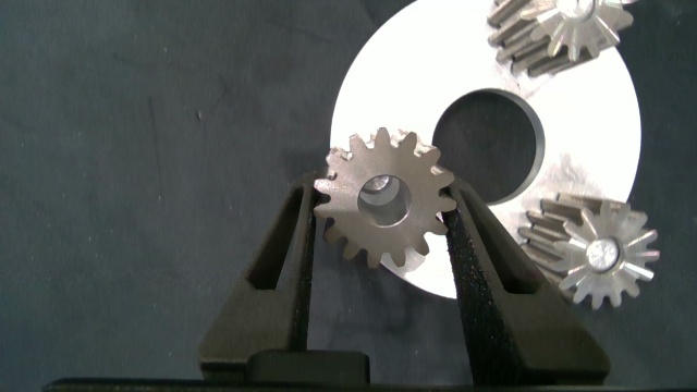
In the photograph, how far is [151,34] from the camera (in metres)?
0.15

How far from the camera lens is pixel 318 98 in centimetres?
15.4

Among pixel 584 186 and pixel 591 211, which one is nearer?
pixel 591 211

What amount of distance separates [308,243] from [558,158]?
0.13 meters

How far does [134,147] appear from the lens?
153mm

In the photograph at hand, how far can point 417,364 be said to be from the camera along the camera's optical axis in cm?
17.4

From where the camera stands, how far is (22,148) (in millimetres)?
150

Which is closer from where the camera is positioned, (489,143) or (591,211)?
(591,211)

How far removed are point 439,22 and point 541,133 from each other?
6.7 centimetres

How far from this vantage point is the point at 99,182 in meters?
0.15

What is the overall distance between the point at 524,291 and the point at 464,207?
28 millimetres

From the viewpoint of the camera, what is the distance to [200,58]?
14.9 centimetres

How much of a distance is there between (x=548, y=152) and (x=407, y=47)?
79 mm

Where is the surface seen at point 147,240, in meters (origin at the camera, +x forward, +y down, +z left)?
(0.158, 0.020, 0.091)

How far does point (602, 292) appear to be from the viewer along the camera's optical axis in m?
0.13

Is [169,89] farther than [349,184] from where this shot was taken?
Yes

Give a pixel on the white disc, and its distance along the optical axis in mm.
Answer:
[594,114], 157 mm

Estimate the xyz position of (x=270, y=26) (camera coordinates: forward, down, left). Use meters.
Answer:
(0.149, -0.072, 0.033)
